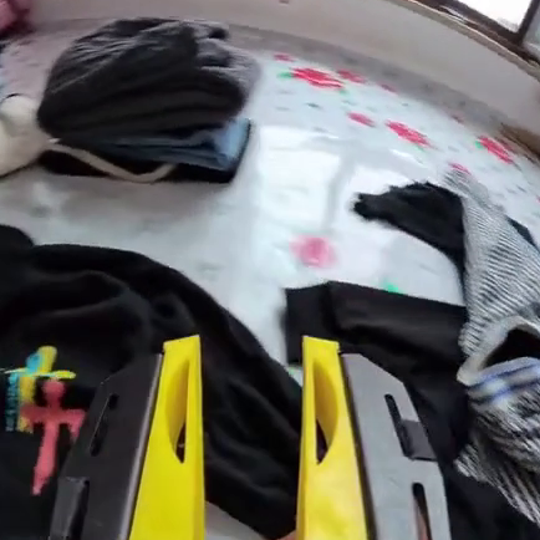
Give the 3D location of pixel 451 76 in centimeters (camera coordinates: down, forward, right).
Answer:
(-92.2, 142.3, 83.7)

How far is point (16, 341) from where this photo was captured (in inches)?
12.67

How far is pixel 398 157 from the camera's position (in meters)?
0.864

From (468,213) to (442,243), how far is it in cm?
8.6

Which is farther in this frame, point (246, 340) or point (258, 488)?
point (246, 340)

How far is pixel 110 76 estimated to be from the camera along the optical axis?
45.4 cm

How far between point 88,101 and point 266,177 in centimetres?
33.1

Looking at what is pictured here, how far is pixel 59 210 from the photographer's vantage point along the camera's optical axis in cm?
49.2

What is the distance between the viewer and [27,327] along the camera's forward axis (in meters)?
0.336

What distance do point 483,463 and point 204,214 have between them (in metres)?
0.515

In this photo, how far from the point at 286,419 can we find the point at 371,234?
38.8 cm

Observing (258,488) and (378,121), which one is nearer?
(258,488)

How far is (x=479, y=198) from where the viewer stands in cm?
72.5

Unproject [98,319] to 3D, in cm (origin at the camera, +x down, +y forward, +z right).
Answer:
(4.7, 34.4, -18.3)

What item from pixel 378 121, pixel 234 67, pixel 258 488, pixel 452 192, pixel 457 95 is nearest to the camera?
pixel 258 488

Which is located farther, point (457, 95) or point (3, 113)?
point (457, 95)

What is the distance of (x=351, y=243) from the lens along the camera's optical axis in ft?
1.906

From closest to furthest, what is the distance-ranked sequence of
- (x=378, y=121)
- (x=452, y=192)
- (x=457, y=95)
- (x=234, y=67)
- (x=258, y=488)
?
(x=258, y=488), (x=234, y=67), (x=452, y=192), (x=378, y=121), (x=457, y=95)

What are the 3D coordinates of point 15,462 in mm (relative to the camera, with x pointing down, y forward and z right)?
(174, 243, -245)

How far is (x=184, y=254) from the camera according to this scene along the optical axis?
0.481 m

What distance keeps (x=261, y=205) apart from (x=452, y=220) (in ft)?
1.240

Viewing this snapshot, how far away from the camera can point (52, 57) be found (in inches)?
38.06

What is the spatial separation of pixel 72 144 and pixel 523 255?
2.778ft
